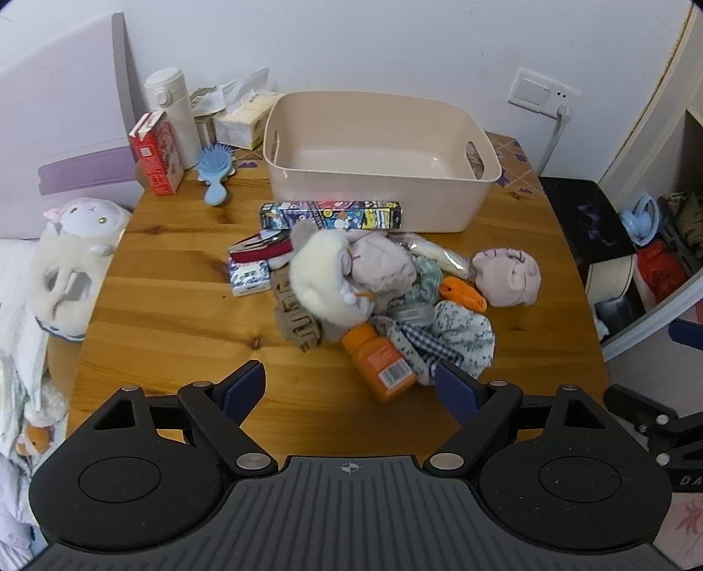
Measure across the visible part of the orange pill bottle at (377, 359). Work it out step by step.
Real size ≈ 4.3 cm
Edges: (360, 373), (394, 347)
Apparent size = √((394 - 360)² + (373 - 347)²) = 43 px
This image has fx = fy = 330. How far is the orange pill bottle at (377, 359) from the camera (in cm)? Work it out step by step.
Distance from the camera = focal length · real size / apparent size = 330 · 4.3 / 43 = 33.0 cm
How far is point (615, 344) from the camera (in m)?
0.695
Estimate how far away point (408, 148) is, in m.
0.542
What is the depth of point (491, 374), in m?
0.378
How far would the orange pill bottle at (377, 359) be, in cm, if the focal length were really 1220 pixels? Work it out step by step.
Distance from the camera = focal length · real size / apparent size = 1220 · 4.3 / 43 = 122.0 cm
